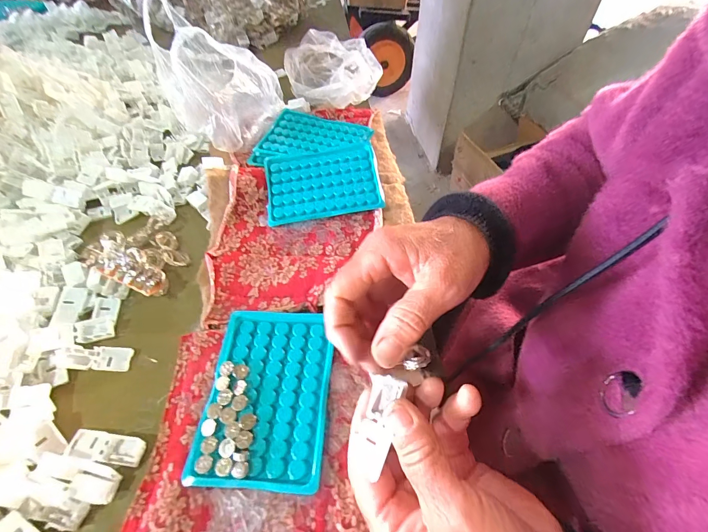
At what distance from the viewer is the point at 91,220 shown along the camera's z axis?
1.320ft

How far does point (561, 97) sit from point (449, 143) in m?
0.38

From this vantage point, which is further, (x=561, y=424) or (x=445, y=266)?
(x=561, y=424)

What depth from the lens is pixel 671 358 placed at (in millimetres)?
162

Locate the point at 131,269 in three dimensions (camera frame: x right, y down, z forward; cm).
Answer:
(-21.1, 0.3, 33.1)

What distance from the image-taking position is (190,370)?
0.29 m

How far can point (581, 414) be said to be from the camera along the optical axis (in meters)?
0.23

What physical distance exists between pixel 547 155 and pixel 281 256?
0.871ft

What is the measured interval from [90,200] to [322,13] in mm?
680

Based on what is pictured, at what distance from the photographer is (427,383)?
0.21m

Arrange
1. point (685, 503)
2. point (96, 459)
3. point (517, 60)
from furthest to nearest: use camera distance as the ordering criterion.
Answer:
point (517, 60) → point (96, 459) → point (685, 503)

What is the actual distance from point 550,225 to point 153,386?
34.9 centimetres

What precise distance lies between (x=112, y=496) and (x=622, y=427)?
0.33m

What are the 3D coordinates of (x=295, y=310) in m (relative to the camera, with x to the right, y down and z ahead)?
(-0.054, 0.041, 0.322)

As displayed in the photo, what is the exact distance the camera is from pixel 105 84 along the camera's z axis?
50.6cm

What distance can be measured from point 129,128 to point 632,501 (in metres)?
0.62

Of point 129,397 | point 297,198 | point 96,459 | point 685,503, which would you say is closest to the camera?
point 685,503

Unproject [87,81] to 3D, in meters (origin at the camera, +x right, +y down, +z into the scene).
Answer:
(-0.379, -0.263, 0.491)

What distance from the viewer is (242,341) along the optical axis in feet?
0.99

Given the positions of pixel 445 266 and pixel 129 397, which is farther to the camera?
pixel 129 397

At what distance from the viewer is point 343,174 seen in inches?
15.73

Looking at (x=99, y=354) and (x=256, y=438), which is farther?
(x=99, y=354)

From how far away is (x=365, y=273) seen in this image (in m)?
0.22
